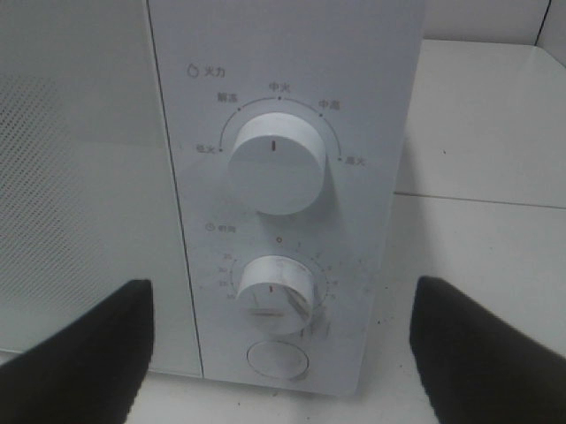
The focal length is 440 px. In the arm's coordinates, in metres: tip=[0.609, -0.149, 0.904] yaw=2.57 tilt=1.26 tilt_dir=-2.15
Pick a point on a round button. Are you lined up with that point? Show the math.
Round button: at (277, 359)
Spot straight below the gripper: below the image
Gap right in the image ~ 0.006 m
Gap up in the image ~ 0.065 m
Image right, in the arm's axes = (cos(yaw), sin(yaw)) = (cos(2.57), sin(2.57)) = (-0.841, 0.541)
Image up, in the arm's axes = (-sin(yaw), cos(yaw)) = (-0.541, -0.841)
Move = gap right * image right + gap up * image up = 0.006 * (-0.841, 0.541) + 0.065 * (-0.541, -0.841) = (-0.040, -0.051) m
Target = tip + move = (0.609, -0.149) + (-0.040, -0.051) = (0.569, -0.200) m
Length of the move = sqrt((-0.040)**2 + (-0.051)**2) = 0.065 m
Lined up (within 0.02 m)? 0.065 >= 0.02, so no
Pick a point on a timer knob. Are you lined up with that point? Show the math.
Timer knob: at (277, 297)
Spot straight below the gripper: below the image
Gap right in the image ~ 0.002 m
Gap up in the image ~ 0.052 m
Image right, in the arm's axes = (cos(yaw), sin(yaw)) = (cos(2.57), sin(2.57)) = (-0.841, 0.541)
Image up, in the arm's axes = (-sin(yaw), cos(yaw)) = (-0.541, -0.841)
Move = gap right * image right + gap up * image up = 0.002 * (-0.841, 0.541) + 0.052 * (-0.541, -0.841) = (-0.030, -0.043) m
Target = tip + move = (0.609, -0.149) + (-0.030, -0.043) = (0.579, -0.192) m
Length of the move = sqrt((-0.030)**2 + (-0.043)**2) = 0.052 m
Lined up (within 0.02 m)? 0.052 >= 0.02, so no
